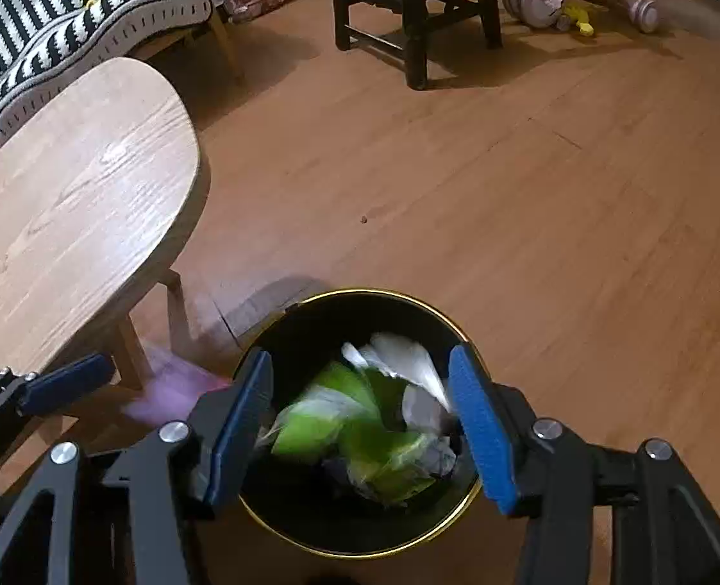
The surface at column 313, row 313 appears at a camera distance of 39 cm.
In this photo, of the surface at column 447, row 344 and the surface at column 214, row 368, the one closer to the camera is the surface at column 447, row 344.
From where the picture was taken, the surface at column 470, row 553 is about 44 cm away.
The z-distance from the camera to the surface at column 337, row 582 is 45 cm.
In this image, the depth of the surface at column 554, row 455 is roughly 7 cm.
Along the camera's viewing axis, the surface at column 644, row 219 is 61 cm out.
